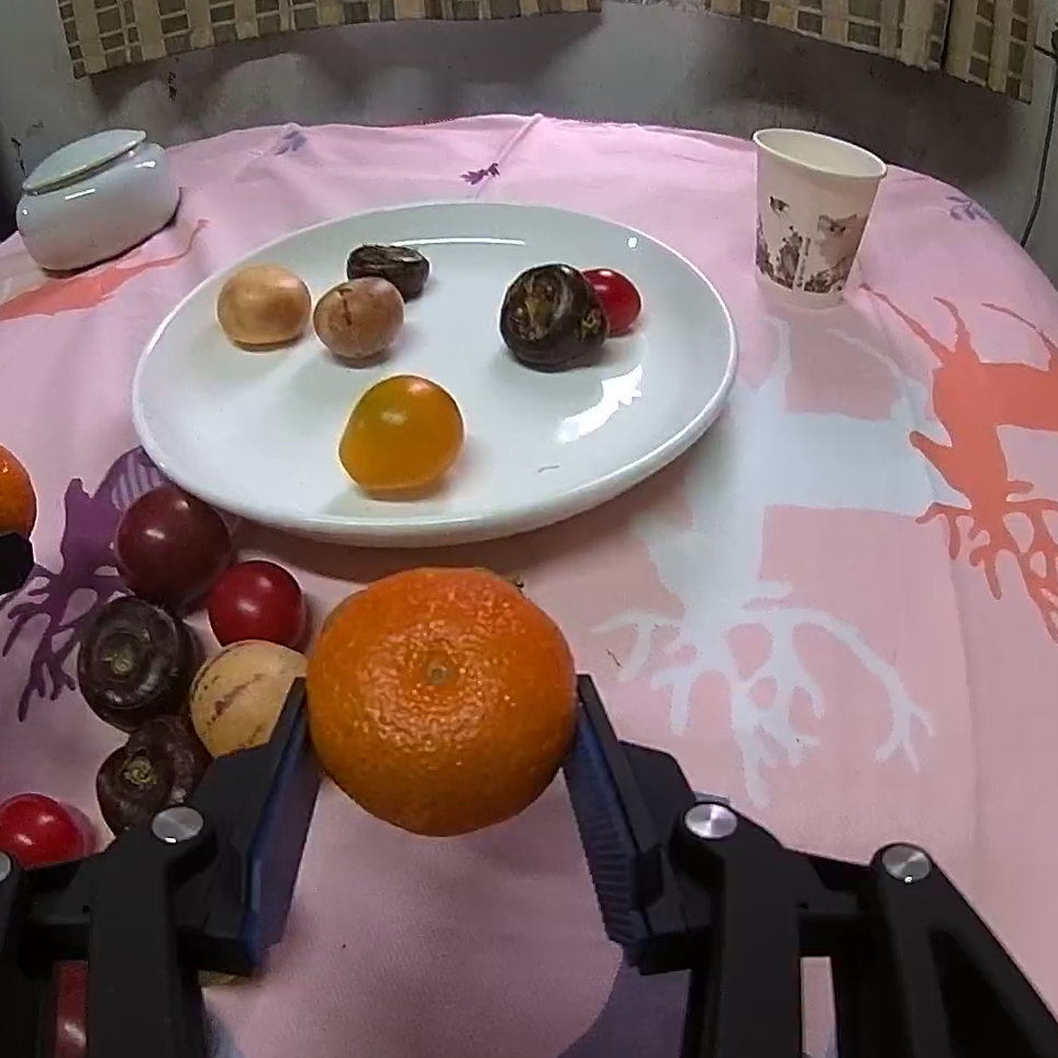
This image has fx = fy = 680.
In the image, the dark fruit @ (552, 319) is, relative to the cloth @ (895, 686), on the left.
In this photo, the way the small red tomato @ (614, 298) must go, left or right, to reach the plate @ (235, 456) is left.
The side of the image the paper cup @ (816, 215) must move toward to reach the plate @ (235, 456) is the left.
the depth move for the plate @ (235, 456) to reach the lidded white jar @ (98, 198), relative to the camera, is farther
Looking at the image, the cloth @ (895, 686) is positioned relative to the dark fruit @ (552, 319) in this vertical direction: down.
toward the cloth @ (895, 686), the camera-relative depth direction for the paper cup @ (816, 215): closer
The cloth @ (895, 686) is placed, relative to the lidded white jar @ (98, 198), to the right in this shot.
